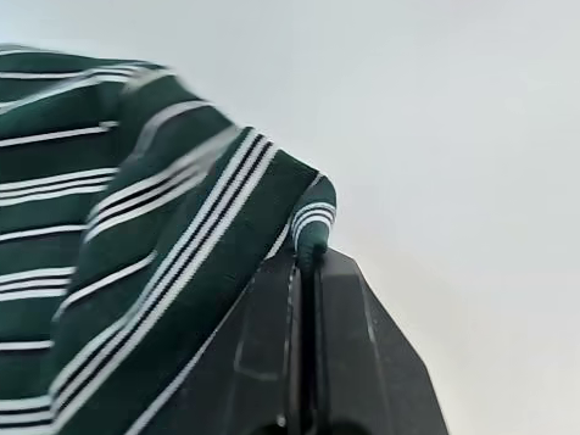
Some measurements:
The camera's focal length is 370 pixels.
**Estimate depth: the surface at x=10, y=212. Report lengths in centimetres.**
14.4cm

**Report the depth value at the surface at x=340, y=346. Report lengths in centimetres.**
5.8cm

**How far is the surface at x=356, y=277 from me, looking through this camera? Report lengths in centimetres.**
7.2cm

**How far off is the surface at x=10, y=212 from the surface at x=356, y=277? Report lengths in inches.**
5.5in

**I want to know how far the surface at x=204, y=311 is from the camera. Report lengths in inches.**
3.7in

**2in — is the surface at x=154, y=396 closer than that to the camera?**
No

